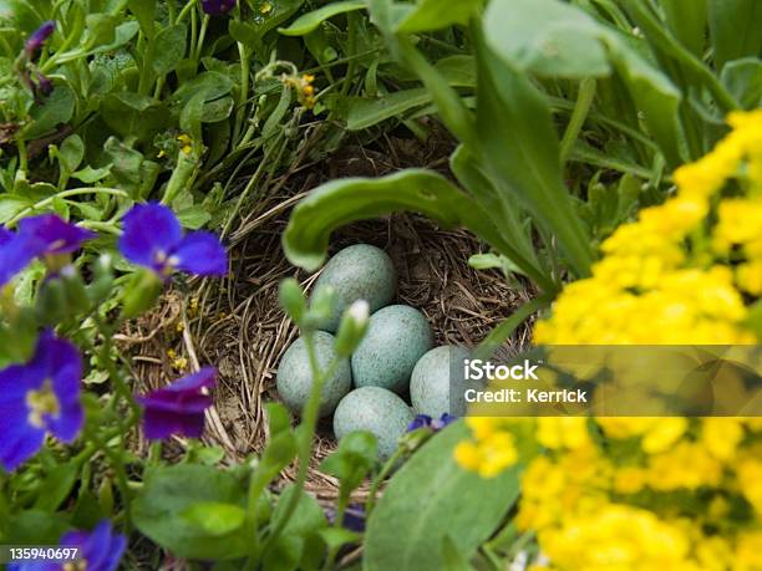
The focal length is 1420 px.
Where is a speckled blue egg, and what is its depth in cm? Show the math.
Pixel: (303, 375)
Opposite edges: (300, 413), (321, 331)
Size in pixels = √((321 − 300)² + (413 − 331)²) = 85 px
Real size ≈ 2.6 cm
Distance = focal length × real size ÷ size in pixels = 1420 × 2.6 ÷ 85 = 43.4 cm
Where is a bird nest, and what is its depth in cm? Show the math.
Pixel: (269, 332)
Opposite edges: (138, 381), (478, 243)
Size in pixels = √((478 − 138)² + (381 − 243)²) = 367 px
Real size ≈ 11.6 cm
Distance = focal length × real size ÷ size in pixels = 1420 × 11.6 ÷ 367 = 44.9 cm
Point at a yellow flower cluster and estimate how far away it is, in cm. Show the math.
Pixel: (679, 260)
Opposite edges: (599, 342), (761, 111)
Size in pixels = √((761 − 599)² + (342 − 111)²) = 282 px
Real size ≈ 5.7 cm
Distance = focal length × real size ÷ size in pixels = 1420 × 5.7 ÷ 282 = 28.7 cm
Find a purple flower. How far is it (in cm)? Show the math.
Pixel: (169, 244)
Opposite edges: (125, 225), (227, 266)
Size in pixels = √((227 − 125)² + (266 − 225)²) = 110 px
Real size ≈ 2.6 cm
Distance = focal length × real size ÷ size in pixels = 1420 × 2.6 ÷ 110 = 33.6 cm
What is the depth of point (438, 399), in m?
0.410
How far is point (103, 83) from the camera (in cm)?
43.6
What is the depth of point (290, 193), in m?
0.453
